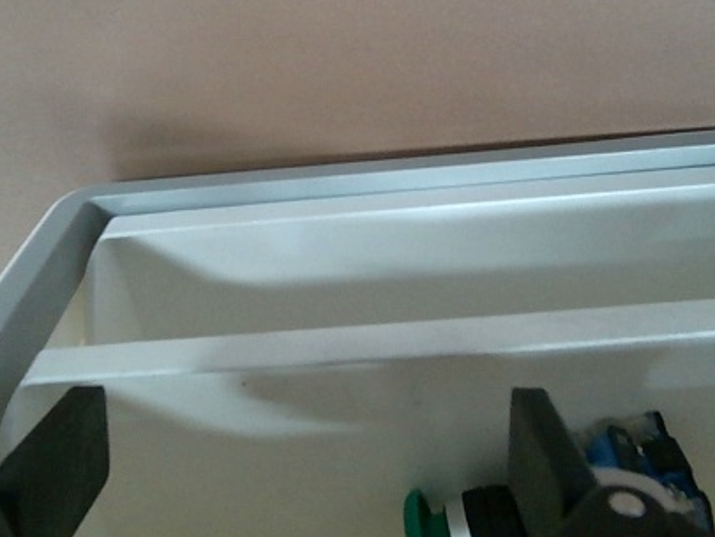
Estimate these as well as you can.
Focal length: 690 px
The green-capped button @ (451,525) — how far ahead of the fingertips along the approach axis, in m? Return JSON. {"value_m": 0.023}
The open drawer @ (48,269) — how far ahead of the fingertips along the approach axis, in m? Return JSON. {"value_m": 0.047}
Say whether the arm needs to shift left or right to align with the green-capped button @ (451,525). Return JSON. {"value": "right"}
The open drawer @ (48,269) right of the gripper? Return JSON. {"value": false}
